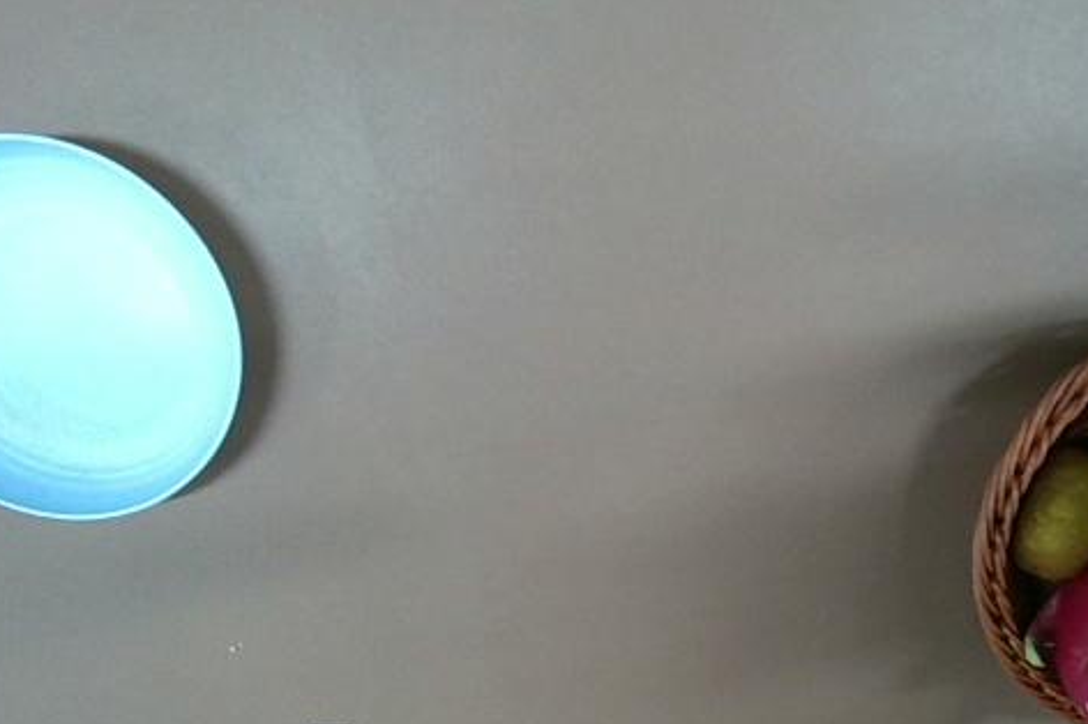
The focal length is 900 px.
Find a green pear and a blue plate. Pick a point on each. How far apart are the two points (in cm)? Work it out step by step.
Green pear: at (1070, 506), depth ≈ 44.6 cm
Blue plate: at (86, 347), depth ≈ 47.6 cm
Difference across the image ≈ 52.1 cm
Depth difference = 47.6 - 44.6 = 3.0 cm
Distance = sqrt(difference across the image^2 + depth difference^2) = sqrt(52.1^2 + 3.0^2) = 52.2 cm
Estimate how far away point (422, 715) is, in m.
0.55
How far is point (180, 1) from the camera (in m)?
0.43
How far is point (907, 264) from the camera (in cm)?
47.9
